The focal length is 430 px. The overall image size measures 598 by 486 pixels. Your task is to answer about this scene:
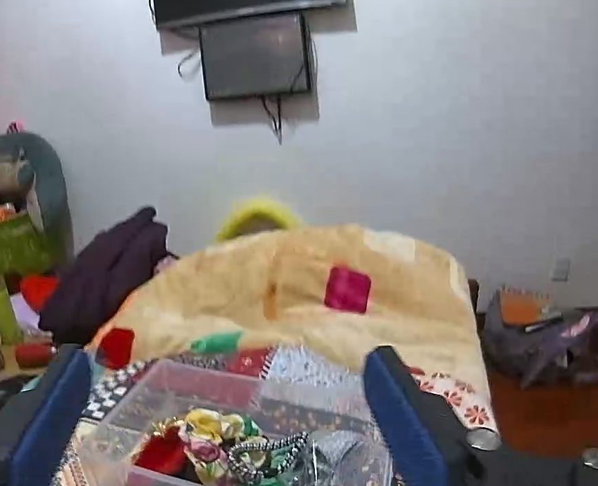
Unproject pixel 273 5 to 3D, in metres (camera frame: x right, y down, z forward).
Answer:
(-0.061, -0.845, 1.366)

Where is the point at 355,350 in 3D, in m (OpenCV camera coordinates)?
(0.097, 0.177, 0.693)

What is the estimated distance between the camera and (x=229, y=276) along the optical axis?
34.61 inches

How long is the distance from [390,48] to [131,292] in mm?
1213

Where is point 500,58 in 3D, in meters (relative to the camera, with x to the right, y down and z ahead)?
(0.787, -0.677, 1.381)

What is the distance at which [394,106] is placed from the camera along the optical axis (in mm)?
1506

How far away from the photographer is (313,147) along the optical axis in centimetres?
159.9

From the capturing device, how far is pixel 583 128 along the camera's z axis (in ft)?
4.599

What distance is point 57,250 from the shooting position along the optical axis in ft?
5.765

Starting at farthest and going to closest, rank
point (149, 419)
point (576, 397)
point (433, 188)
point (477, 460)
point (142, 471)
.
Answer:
1. point (433, 188)
2. point (576, 397)
3. point (149, 419)
4. point (142, 471)
5. point (477, 460)

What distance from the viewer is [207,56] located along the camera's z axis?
4.783ft

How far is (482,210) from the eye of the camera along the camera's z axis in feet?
5.182

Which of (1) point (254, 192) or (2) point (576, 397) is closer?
(2) point (576, 397)

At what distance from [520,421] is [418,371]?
80.8 cm

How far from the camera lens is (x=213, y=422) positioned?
323 millimetres

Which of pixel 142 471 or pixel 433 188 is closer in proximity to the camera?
pixel 142 471

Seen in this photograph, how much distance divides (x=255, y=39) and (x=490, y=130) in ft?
3.056

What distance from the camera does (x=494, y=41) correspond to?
4.469 ft

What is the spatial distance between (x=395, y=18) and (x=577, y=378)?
1.445 m

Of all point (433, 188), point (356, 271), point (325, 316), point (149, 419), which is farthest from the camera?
point (433, 188)

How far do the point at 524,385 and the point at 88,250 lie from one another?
4.800 ft

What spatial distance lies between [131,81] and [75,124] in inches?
13.80

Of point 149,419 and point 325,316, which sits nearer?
point 149,419
